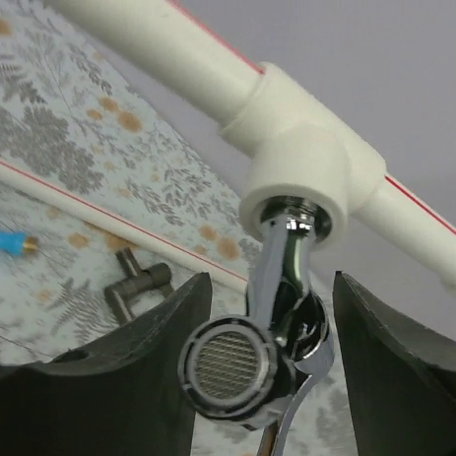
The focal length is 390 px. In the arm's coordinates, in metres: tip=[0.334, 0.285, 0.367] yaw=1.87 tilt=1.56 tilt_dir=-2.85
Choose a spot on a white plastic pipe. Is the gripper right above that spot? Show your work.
White plastic pipe: pixel (395, 214)
Going straight down, the gripper lands at: (271, 283)
Offset right in the image ≈ 0.041 m
Offset up in the image ≈ 0.032 m
Image right, in the arm's axes = (cos(yaw), sin(yaw)) = (cos(1.87), sin(1.87)) = (-0.295, 0.956)
Image up, in the arm's axes = (-sin(yaw), cos(yaw)) = (-0.956, -0.295)
Move = offset right × image right + offset up × image up = 0.041 × (-0.295, 0.956) + 0.032 × (-0.956, -0.295) = (-0.043, 0.030) m
Target = tip + move = (0.334, 0.285) + (-0.043, 0.030) = (0.291, 0.315) m
Distance to move = √((-0.043)² + 0.030²) = 0.052 m
Lined up (within 0.02 m)? 0.052 ≥ 0.02, so no
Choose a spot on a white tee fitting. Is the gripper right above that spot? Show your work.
White tee fitting: pixel (305, 153)
Going straight down, the gripper lands at: (271, 283)
Offset right in the image ≈ -0.017 m (as if seen from straight overhead; perspective puts the point's pixel right of the landing spot)
Offset up in the image ≈ 0.023 m
Image right, in the arm's axes = (cos(yaw), sin(yaw)) = (cos(1.87), sin(1.87)) = (-0.295, 0.956)
Image up, in the arm's axes = (-sin(yaw), cos(yaw)) = (-0.956, -0.295)
Move = offset right × image right + offset up × image up = -0.017 × (-0.295, 0.956) + 0.023 × (-0.956, -0.295) = (-0.017, -0.023) m
Target = tip + move = (0.334, 0.285) + (-0.017, -0.023) = (0.317, 0.262) m
Distance to move = √((-0.017)² + (-0.023)²) = 0.029 m
Lined up (within 0.02 m)? 0.029 ≥ 0.02, so no
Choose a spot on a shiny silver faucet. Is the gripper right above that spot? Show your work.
Shiny silver faucet: pixel (249, 368)
Going straight down, the gripper lands at: (271, 283)
Offset right in the image ≈ -0.031 m
Offset up in the image ≈ -0.051 m
Image right, in the arm's axes = (cos(yaw), sin(yaw)) = (cos(1.87), sin(1.87)) = (-0.295, 0.956)
Image up, in the arm's axes = (-sin(yaw), cos(yaw)) = (-0.956, -0.295)
Move = offset right × image right + offset up × image up = -0.031 × (-0.295, 0.956) + (-0.051) × (-0.956, -0.295) = (0.058, -0.015) m
Target = tip + move = (0.334, 0.285) + (0.058, -0.015) = (0.392, 0.270) m
Distance to move = √(0.058² + (-0.015)²) = 0.060 m
Lined up (within 0.02 m)? 0.060 ≥ 0.02, so no
